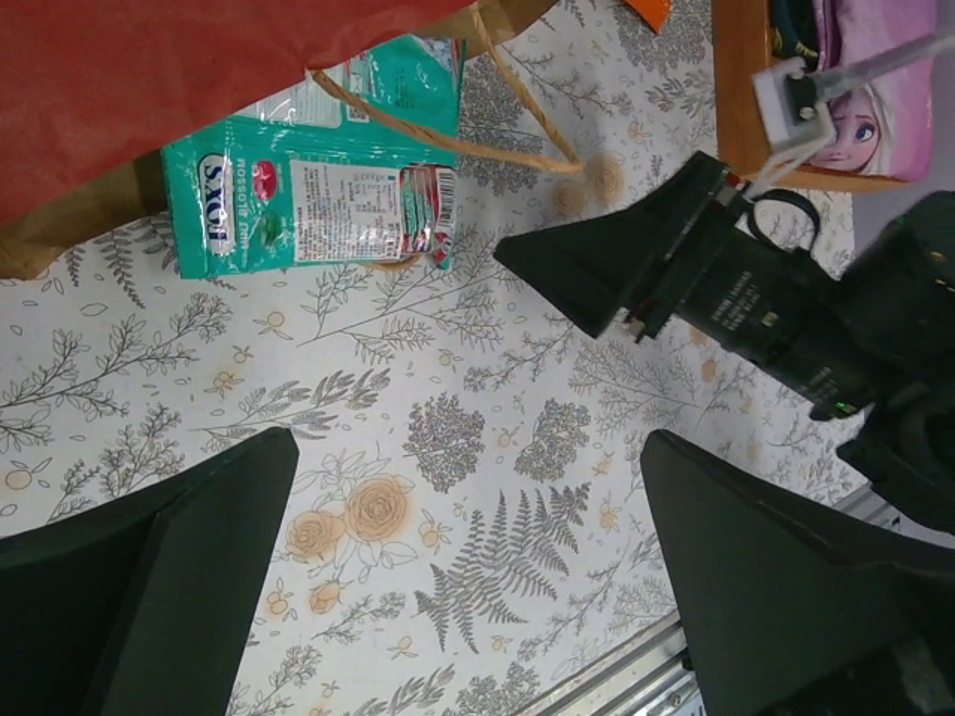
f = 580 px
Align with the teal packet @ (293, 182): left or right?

From what I can see, left.

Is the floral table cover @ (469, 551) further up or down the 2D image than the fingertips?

In the 2D image, the floral table cover @ (469, 551) appears further down.

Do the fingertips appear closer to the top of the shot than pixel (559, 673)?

Yes.

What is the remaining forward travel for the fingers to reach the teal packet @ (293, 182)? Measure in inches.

It's 6.6 in.

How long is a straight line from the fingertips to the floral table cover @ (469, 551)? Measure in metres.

0.260 m, roughly.

